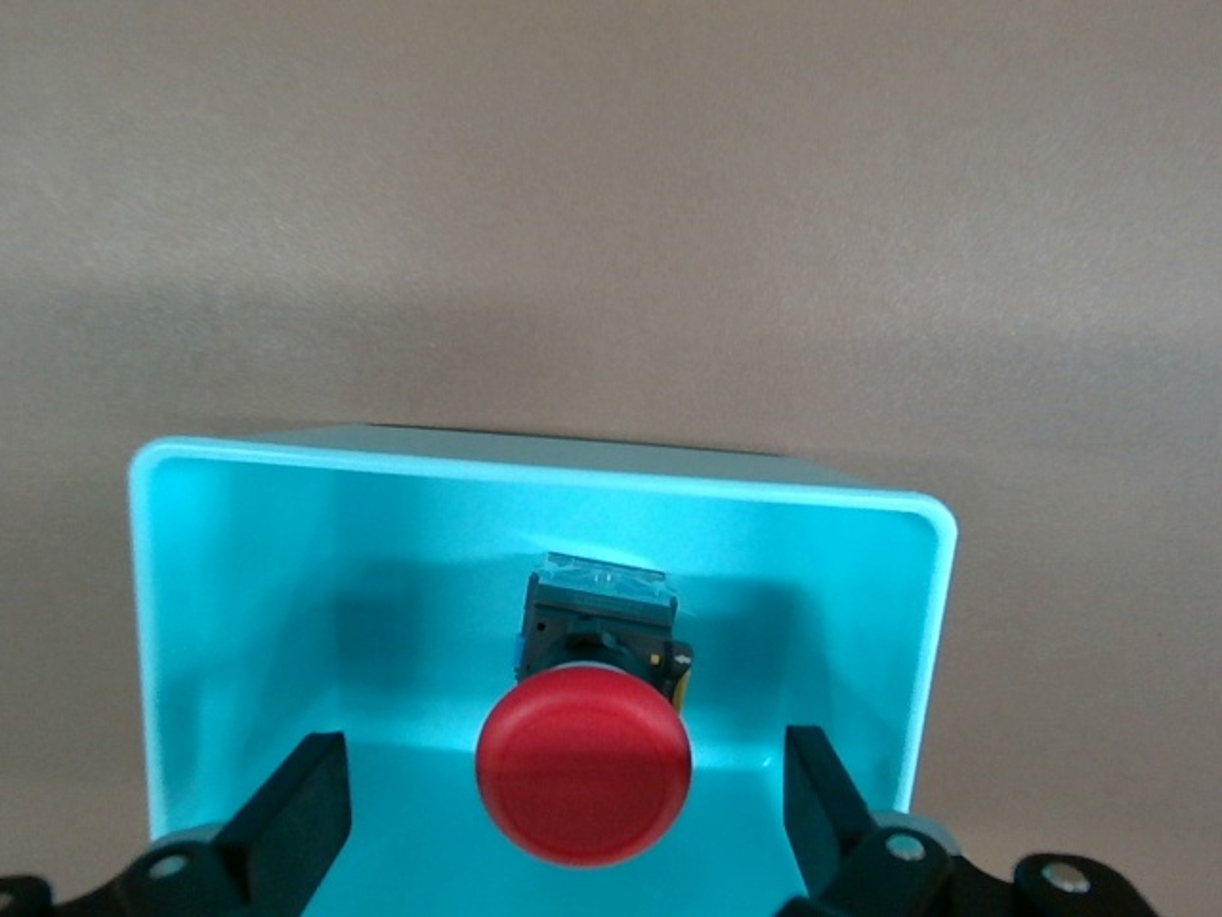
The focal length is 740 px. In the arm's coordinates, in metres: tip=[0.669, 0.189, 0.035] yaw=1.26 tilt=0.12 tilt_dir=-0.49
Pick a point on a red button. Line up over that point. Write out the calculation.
Red button: at (583, 755)
Where the gripper would land: (570, 746)
Gap right in the picture ≈ 0.006 m
Gap up in the picture ≈ 0.022 m
Picture right, in the arm's axes = (cos(yaw), sin(yaw)) = (cos(1.26), sin(1.26)) = (0.306, 0.952)
Picture up, in the arm's axes = (-sin(yaw), cos(yaw)) = (-0.952, 0.306)
Move = gap right × picture right + gap up × picture up = 0.006 × (0.306, 0.952) + 0.022 × (-0.952, 0.306) = (-0.019, 0.012) m
New position = tip + move = (0.669, 0.189) + (-0.019, 0.012) = (0.650, 0.201) m
Length of the move = √((-0.019)² + 0.012²) = 0.022 m
Lined up before moving (within 0.02 m)? 0.022 ≥ 0.02, so no
